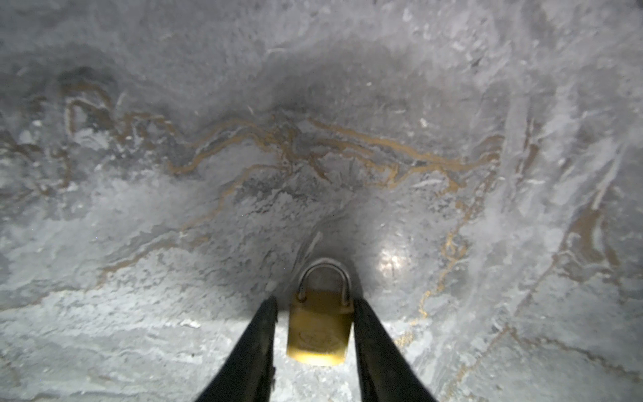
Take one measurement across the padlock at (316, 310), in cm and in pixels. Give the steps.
Physical span ≈ 2.5 cm
Opposite edges: (290, 308), (353, 315)
Span in pixels = sqrt((353 - 290)^2 + (315 - 308)^2) = 63 px
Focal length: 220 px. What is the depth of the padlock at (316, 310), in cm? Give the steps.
Depth = focal length * physical span / span in pixels = 220 * 2.5 / 63 = 8.7 cm
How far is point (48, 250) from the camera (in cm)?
9.1
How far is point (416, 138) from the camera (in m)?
0.08
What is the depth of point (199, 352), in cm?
10.3
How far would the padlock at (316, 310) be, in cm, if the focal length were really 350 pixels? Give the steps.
Depth = focal length * physical span / span in pixels = 350 * 2.5 / 63 = 13.9 cm
